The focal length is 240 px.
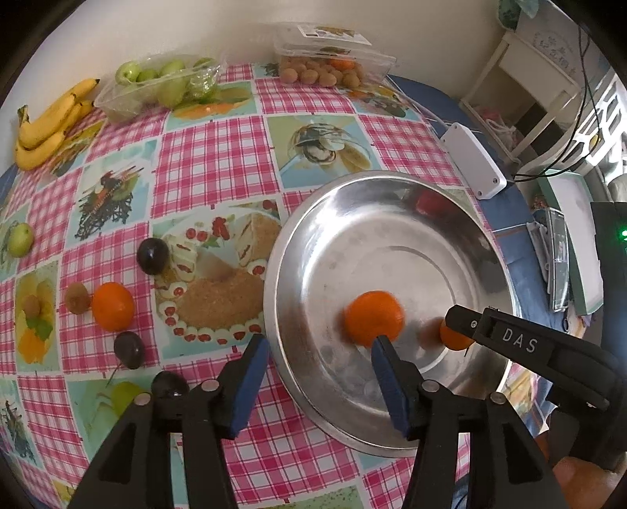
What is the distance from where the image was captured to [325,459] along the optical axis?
14.0 cm

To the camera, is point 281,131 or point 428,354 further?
point 281,131

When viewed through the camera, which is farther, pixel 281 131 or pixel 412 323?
pixel 281 131

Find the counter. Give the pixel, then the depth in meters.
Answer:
[212, 157], 0.203 meters

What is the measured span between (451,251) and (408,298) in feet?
0.250

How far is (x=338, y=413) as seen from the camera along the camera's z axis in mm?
139

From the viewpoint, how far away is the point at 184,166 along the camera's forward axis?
19.4 cm

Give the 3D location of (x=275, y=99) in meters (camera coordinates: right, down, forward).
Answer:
(-0.054, -0.225, 0.246)

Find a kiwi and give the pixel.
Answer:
(77, 298)

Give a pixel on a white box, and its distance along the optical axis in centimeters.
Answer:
[472, 161], 25.3 centimeters

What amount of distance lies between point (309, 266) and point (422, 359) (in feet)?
0.398

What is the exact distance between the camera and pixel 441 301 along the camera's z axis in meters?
0.201

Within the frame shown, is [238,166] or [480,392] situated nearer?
[480,392]

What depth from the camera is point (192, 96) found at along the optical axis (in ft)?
0.708

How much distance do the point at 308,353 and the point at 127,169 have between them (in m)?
0.263

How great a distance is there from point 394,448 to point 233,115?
0.353m

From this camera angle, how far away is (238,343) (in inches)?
6.28

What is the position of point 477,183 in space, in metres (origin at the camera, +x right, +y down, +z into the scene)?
(0.218, -0.126, 0.258)

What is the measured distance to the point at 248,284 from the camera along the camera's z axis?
17.4 cm

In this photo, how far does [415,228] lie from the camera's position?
217mm
